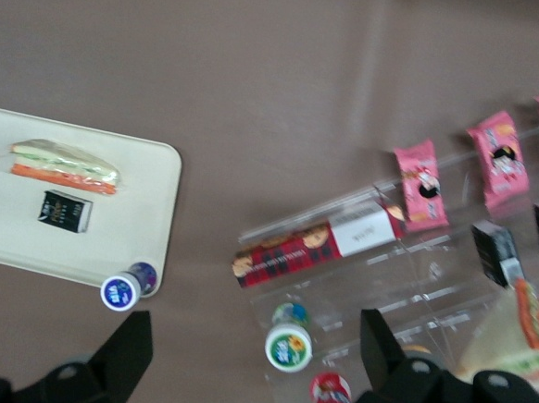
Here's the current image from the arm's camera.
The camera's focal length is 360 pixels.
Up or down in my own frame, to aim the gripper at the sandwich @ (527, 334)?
down

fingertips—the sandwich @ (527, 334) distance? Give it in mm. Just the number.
321

